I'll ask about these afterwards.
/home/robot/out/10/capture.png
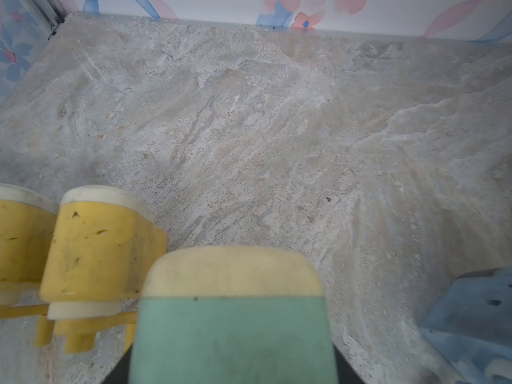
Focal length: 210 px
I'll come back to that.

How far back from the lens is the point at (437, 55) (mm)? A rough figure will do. 295 mm.
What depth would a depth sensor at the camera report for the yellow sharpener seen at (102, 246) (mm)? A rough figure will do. 113 mm.
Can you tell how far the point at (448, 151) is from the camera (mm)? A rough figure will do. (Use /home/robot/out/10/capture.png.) 242 mm.
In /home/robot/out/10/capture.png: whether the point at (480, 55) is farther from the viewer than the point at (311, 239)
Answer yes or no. Yes.
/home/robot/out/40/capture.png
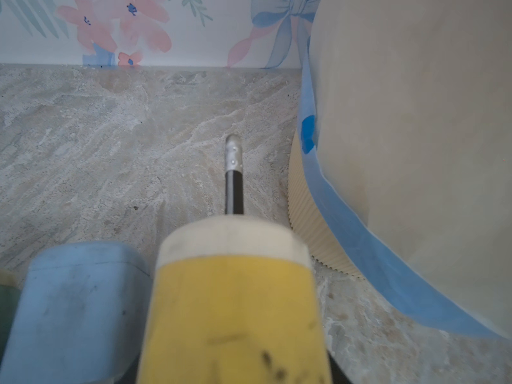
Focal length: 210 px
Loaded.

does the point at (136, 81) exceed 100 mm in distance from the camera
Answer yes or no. Yes.
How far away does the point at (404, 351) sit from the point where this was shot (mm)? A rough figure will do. 192 mm.
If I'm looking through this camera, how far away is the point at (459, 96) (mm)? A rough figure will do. 75 mm.
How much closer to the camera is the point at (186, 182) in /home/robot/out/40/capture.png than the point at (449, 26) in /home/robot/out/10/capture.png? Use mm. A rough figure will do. 88 mm.
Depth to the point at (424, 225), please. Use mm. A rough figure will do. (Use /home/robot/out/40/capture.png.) 104 mm.
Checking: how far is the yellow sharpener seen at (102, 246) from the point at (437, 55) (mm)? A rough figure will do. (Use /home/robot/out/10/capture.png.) 404 mm.
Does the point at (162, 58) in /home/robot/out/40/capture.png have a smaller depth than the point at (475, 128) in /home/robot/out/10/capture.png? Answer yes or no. No.
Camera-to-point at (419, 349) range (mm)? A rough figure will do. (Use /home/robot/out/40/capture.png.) 195 mm.
